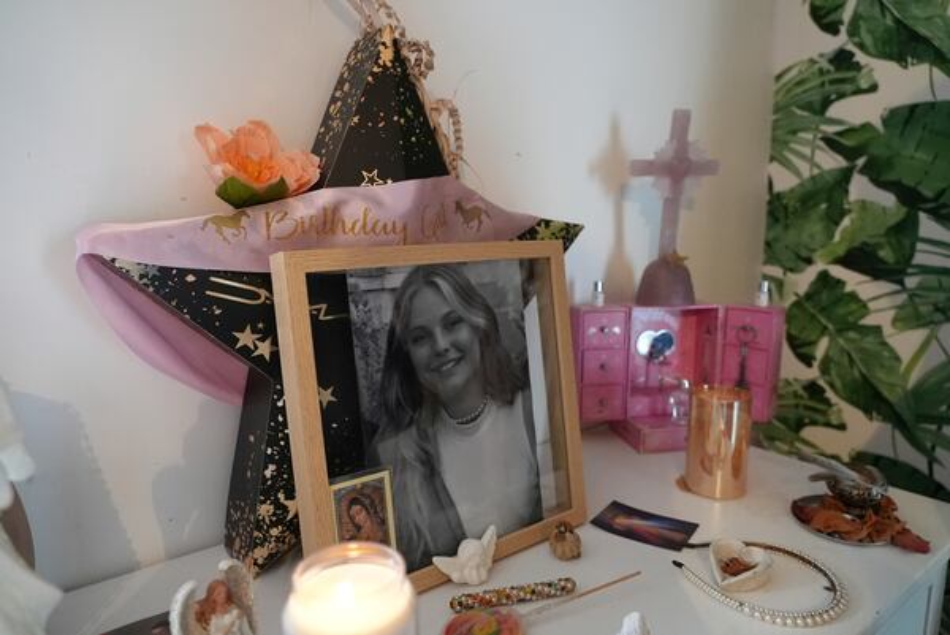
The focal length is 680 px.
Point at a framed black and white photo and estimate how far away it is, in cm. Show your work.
Location: (433, 393)
Endpoints: (338, 250), (534, 542)
Apparent span = sqrt((534 - 338)^2 + (542 - 250)^2) = 352 px
Physical span ≈ 25.8 cm
Depth = focal length * physical span / apparent span = 680 * 25.8 / 352 = 49.8 cm
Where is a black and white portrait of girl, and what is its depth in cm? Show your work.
Location: (447, 401)
Endpoints: (431, 265), (453, 553)
Apparent span = sqrt((453 - 431)^2 + (553 - 265)^2) = 289 px
Physical span ≈ 21.5 cm
Depth = focal length * physical span / apparent span = 680 * 21.5 / 289 = 50.6 cm
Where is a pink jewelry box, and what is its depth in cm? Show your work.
Location: (667, 358)
Endpoints: (578, 379), (781, 346)
Apparent span = sqrt((781 - 578)^2 + (379 - 346)^2) = 206 px
Physical span ≈ 22.6 cm
Depth = focal length * physical span / apparent span = 680 * 22.6 / 206 = 74.6 cm
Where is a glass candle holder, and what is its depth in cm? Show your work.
Location: (718, 442)
Endpoints: (714, 498), (721, 387)
Apparent span = sqrt((721 - 714)^2 + (498 - 387)^2) = 111 px
Physical span ≈ 9.9 cm
Depth = focal length * physical span / apparent span = 680 * 9.9 / 111 = 60.6 cm
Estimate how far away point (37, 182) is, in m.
0.45
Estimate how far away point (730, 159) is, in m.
0.89
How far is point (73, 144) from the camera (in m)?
0.46
